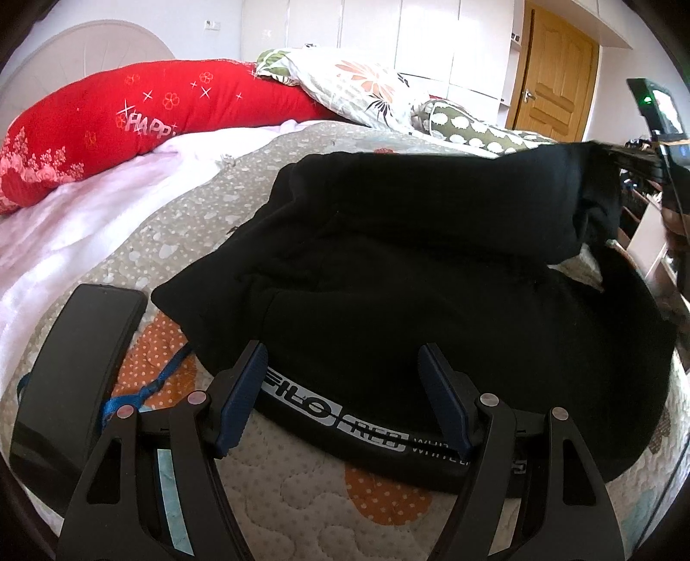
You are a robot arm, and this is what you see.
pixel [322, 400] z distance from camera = 10.6 centimeters
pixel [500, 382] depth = 11.5 centimeters
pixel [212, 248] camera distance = 18.7 centimeters
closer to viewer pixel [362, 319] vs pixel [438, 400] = pixel [438, 400]
